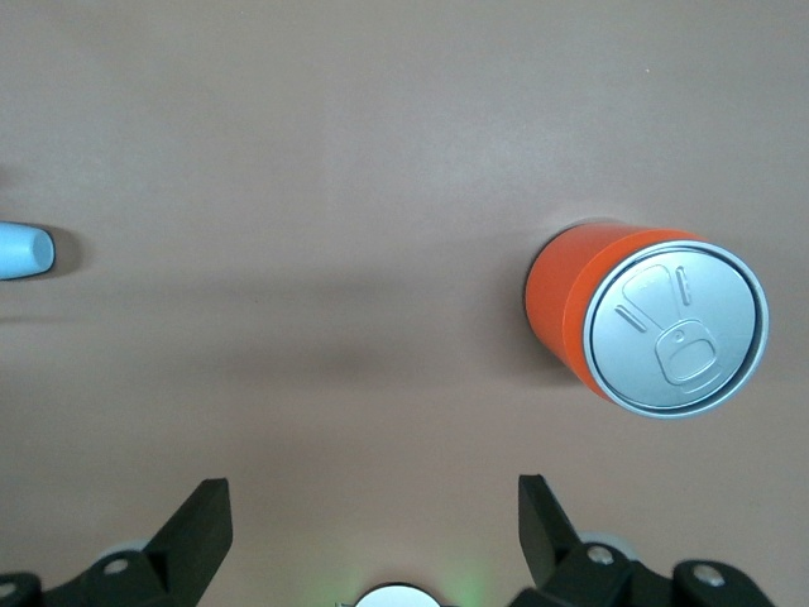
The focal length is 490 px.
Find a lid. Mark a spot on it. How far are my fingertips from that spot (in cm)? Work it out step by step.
Where the fingertips would meet: at (375, 483), depth ≈ 16.4 cm
Lid: at (675, 321), depth ≈ 43.5 cm
Ahead = object depth − fingertip depth = 43.5 − 16.4 = 27.1 cm
Right of the fingertips ≈ 25.1 cm
Down from the fingertips ≈ -4.5 cm
Distance = √(ahead² + right² + down²) = √(27.1² + 25.1² + (-4.5)²) = 37.2 cm
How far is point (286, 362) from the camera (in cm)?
66.5
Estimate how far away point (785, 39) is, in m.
0.572
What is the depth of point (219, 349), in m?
0.665
